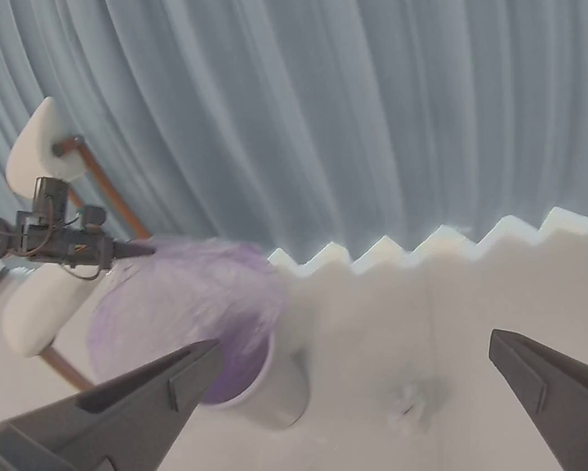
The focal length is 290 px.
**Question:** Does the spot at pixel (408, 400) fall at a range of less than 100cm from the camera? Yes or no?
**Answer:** Yes.

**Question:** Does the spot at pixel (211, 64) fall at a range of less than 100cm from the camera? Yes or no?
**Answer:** Yes.

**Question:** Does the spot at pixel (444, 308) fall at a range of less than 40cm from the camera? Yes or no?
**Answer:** No.

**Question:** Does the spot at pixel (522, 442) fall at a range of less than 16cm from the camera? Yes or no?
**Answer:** No.

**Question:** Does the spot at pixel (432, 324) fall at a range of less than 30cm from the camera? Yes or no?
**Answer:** No.

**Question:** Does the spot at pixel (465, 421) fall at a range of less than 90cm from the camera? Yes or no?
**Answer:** Yes.

